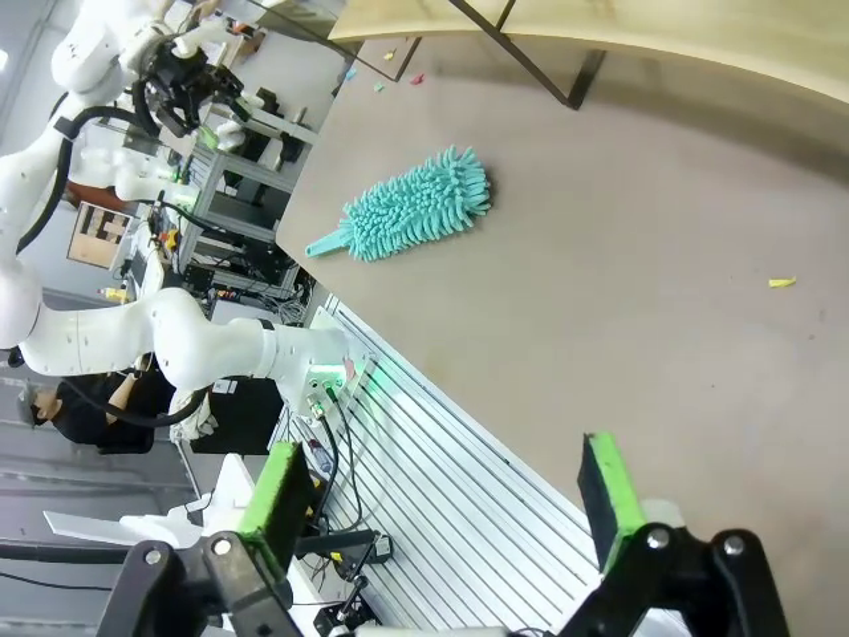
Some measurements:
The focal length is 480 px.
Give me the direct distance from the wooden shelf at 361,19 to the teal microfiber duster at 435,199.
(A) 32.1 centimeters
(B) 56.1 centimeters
(A)

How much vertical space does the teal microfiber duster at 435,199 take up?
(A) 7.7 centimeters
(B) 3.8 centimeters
(B)

